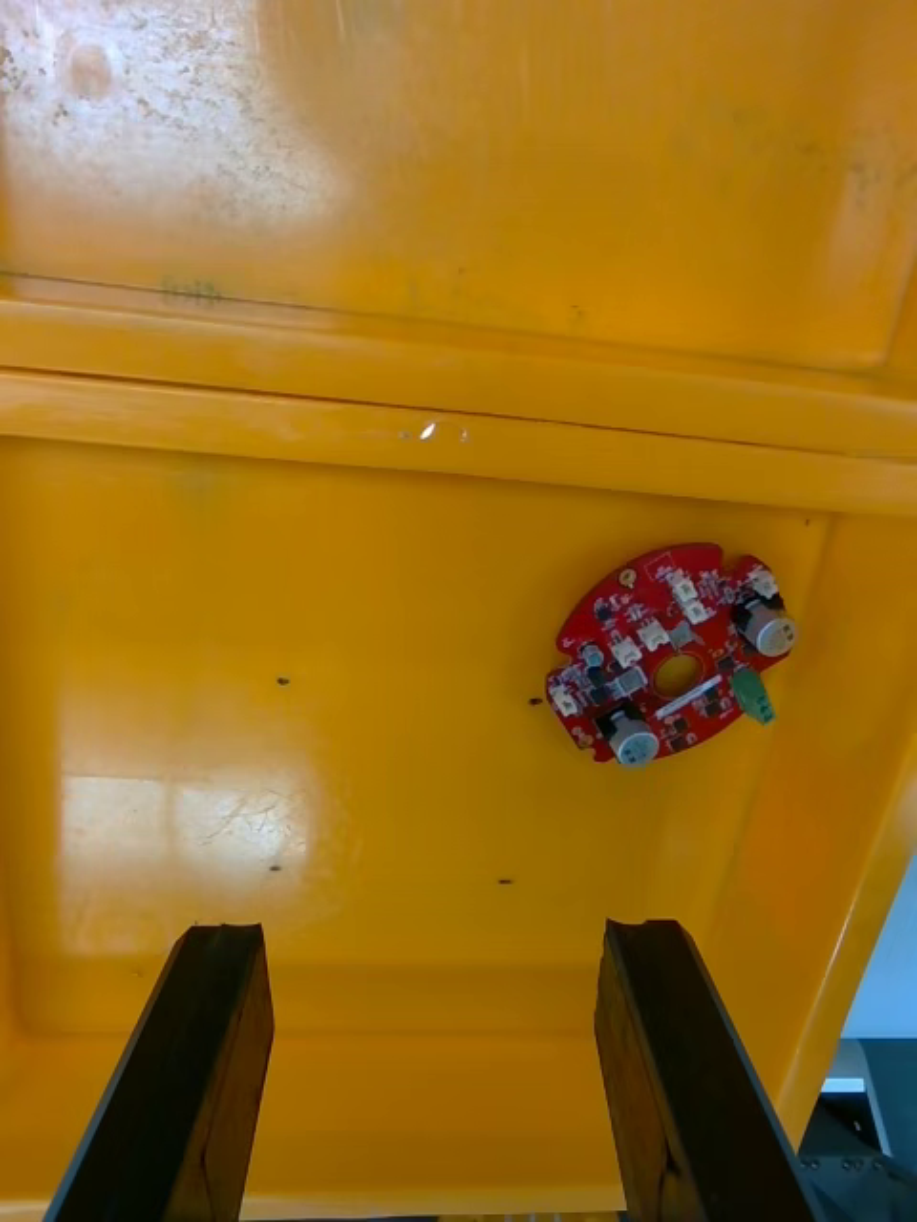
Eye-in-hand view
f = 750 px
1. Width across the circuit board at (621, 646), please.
8.8 centimetres
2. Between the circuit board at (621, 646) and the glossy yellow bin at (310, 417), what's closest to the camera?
the glossy yellow bin
